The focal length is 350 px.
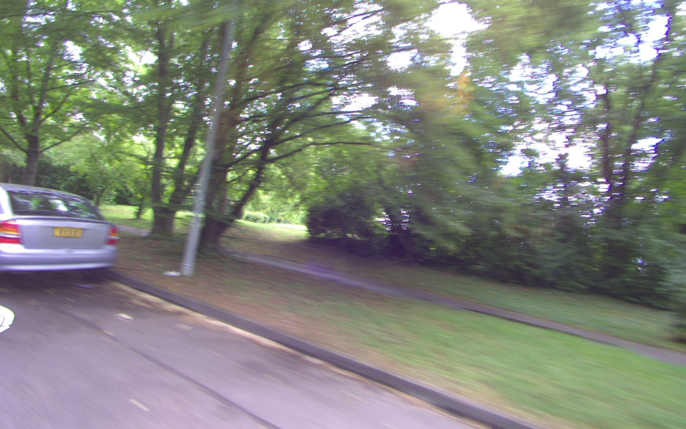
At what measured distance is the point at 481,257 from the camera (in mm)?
14461

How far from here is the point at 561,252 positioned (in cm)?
1233

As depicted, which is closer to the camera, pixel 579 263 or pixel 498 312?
pixel 498 312

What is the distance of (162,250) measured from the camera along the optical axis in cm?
885

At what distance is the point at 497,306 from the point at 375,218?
852 cm

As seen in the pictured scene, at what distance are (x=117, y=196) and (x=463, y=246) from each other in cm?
2440

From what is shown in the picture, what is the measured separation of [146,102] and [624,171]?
16.0 metres

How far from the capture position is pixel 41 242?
16.0 ft

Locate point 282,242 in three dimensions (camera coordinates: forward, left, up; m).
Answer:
(17.57, 3.08, -0.86)

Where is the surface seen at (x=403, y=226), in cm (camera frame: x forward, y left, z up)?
(1676, -281, -9)

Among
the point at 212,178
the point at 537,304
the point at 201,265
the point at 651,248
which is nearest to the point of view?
the point at 201,265

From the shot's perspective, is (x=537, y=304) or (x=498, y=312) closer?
(x=498, y=312)

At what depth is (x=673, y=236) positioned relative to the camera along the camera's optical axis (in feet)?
40.0

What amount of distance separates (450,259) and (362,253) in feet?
13.6

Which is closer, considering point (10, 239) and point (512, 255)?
point (10, 239)

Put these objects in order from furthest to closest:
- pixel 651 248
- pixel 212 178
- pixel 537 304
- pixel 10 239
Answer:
pixel 651 248, pixel 537 304, pixel 212 178, pixel 10 239

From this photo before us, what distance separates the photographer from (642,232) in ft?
39.9

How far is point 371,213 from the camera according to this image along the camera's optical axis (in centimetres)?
1634

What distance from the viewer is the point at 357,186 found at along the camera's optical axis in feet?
57.4

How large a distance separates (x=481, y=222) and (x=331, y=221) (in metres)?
10.7

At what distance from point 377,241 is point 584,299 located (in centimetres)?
882

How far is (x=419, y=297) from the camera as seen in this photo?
913 centimetres

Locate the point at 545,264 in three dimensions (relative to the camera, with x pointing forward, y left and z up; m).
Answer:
(12.05, -6.88, -1.33)
